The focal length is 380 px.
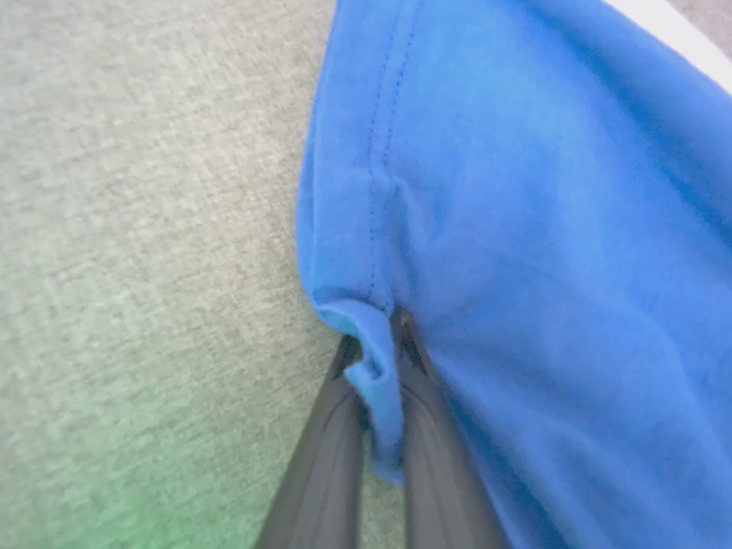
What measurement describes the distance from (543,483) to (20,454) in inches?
4.24

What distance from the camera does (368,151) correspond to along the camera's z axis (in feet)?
0.317

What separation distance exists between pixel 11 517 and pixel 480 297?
0.345ft

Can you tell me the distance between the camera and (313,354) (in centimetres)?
8.6

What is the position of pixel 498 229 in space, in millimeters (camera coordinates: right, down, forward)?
(35, -12, 98)

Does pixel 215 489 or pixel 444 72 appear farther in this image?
pixel 444 72

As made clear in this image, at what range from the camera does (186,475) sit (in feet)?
0.255

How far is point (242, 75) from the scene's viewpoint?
0.102 meters

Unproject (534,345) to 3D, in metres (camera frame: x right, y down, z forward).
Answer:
(0.042, 0.018, 0.092)

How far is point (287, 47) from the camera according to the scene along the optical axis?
106 mm

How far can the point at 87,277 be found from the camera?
8.4cm

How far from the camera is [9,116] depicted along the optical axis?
9.1 centimetres

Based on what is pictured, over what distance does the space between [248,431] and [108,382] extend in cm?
3.0

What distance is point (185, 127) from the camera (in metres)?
0.096

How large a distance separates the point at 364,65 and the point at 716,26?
168mm

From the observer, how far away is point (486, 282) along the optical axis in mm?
94

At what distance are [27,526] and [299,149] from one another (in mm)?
96

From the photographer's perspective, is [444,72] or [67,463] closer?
[67,463]

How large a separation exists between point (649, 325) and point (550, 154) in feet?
0.181

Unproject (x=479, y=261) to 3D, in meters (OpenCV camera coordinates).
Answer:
(0.029, -0.003, 0.095)
